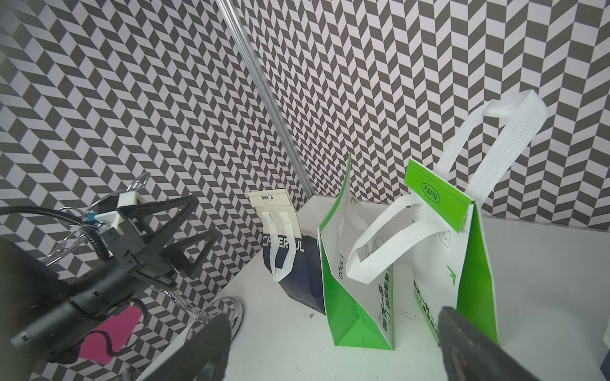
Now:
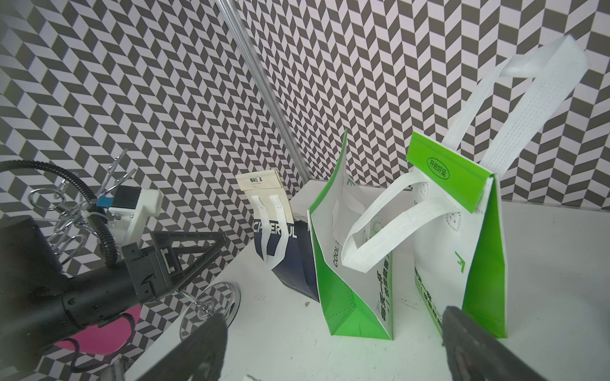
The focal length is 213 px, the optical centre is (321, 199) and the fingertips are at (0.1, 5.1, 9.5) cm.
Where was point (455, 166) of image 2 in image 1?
[444, 192]
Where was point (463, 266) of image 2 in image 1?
[454, 278]
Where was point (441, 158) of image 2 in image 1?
[433, 184]
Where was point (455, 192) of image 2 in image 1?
[445, 214]
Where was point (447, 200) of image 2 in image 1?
[439, 220]
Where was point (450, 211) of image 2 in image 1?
[441, 230]
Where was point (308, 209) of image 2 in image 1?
[318, 227]
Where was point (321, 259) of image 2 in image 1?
[328, 272]
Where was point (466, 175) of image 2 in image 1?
[453, 201]
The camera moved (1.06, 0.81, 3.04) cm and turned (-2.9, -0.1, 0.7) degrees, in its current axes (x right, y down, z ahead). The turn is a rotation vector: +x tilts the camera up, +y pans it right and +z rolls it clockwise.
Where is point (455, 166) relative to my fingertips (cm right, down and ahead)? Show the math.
In image 1: (444, 192)
Lens distortion: small, but non-square pixels can throw off triangulation
Depth by eye ≈ 18.1 cm
Right of the camera ≈ 11.3 cm
Down from the camera ≈ -2.6 cm
From the fingertips = (right, down, depth) - fingertips = (11.3, -2.6, 18.1) - (0.1, 5.1, 9.5) = (11.2, -7.7, 8.6) cm
Between the fingers? no
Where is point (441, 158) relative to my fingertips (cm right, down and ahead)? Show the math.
In image 1: (433, 184)
Lens distortion: small, but non-square pixels can throw off triangulation
Depth by eye ≈ 19.5 cm
Right of the camera ≈ 10.9 cm
Down from the camera ≈ -3.5 cm
From the fingertips = (right, down, depth) - fingertips = (10.9, -3.5, 19.5) - (0.1, 5.1, 9.5) = (10.8, -8.6, 10.0) cm
Between the fingers? no
